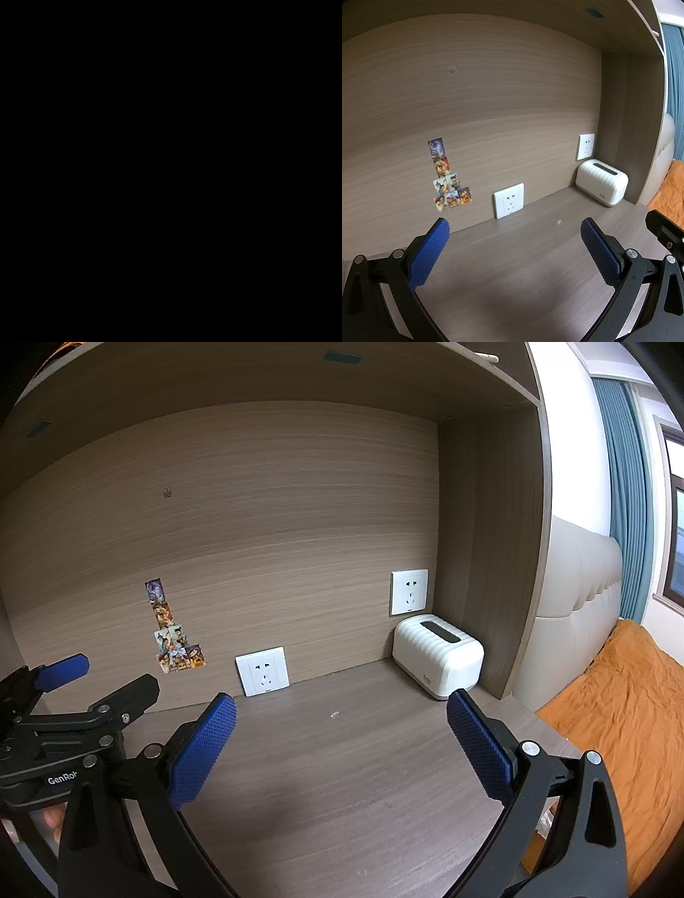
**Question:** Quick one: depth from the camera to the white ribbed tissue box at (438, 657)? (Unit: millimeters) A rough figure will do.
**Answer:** The depth is 401 mm.

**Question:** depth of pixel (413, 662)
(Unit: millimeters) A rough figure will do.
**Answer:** Approximately 462 mm.

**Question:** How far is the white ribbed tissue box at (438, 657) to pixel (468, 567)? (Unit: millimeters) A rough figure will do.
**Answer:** ~172 mm

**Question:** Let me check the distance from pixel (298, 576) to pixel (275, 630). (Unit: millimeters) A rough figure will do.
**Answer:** Somewhere around 99 mm.

